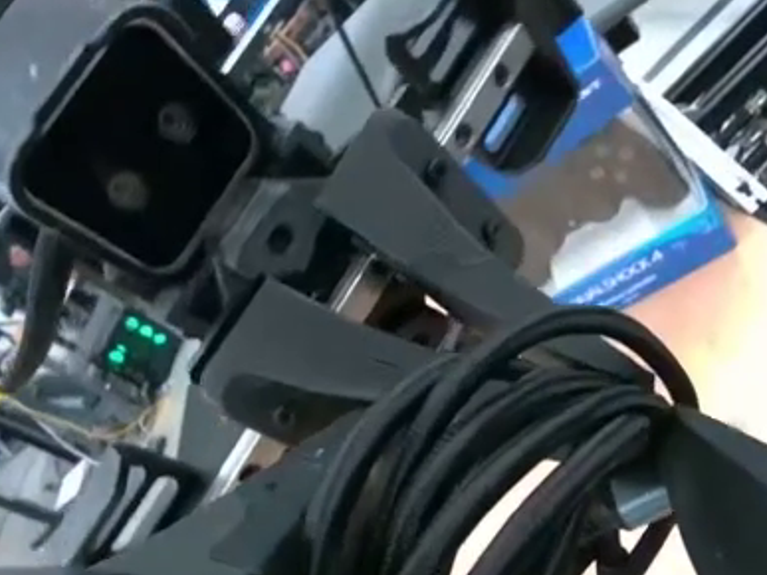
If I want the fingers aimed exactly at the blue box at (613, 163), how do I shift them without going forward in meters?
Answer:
Right 0.090 metres, up 0.017 metres.
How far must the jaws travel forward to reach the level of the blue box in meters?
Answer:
About 0.350 metres.
